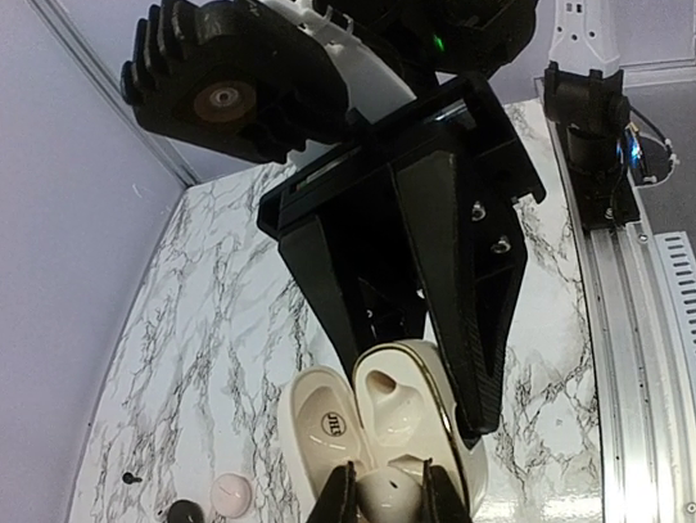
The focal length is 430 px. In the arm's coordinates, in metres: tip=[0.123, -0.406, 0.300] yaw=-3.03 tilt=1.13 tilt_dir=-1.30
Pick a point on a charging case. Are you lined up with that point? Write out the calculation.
Charging case: pixel (396, 423)
Spot straight below the gripper: (389, 485)
Offset right in the image ≈ 0.001 m
Offset up in the image ≈ 0.017 m
Image right, in the arm's axes = (cos(yaw), sin(yaw)) = (cos(-3.03), sin(-3.03)) = (-0.994, -0.111)
Image up, in the arm's axes = (-sin(yaw), cos(yaw)) = (0.111, -0.994)
Move = offset right × image right + offset up × image up = 0.001 × (-0.994, -0.111) + 0.017 × (0.111, -0.994) = (0.001, -0.017) m
Target = tip + move = (0.123, -0.406) + (0.001, -0.017) = (0.124, -0.423) m
Distance to move = √(0.001² + (-0.017)²) = 0.017 m
Lined up (within 0.02 m)? 0.017 < 0.02, so yes
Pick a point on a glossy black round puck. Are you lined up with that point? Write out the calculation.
Glossy black round puck: pixel (185, 514)
Spot straight below the gripper: (389, 485)
Offset right in the image ≈ -0.344 m
Offset up in the image ≈ 0.007 m (measured parallel to the ground, though from here the point appears below the landing spot)
Image right, in the arm's axes = (cos(yaw), sin(yaw)) = (cos(-3.03), sin(-3.03)) = (-0.994, -0.111)
Image up, in the arm's axes = (-sin(yaw), cos(yaw)) = (0.111, -0.994)
Move = offset right × image right + offset up × image up = -0.344 × (-0.994, -0.111) + 0.007 × (0.111, -0.994) = (0.343, 0.031) m
Target = tip + move = (0.123, -0.406) + (0.343, 0.031) = (0.466, -0.375) m
Distance to move = √(0.343² + 0.031²) = 0.344 m
Lined up (within 0.02 m)? 0.344 ≥ 0.02, so no
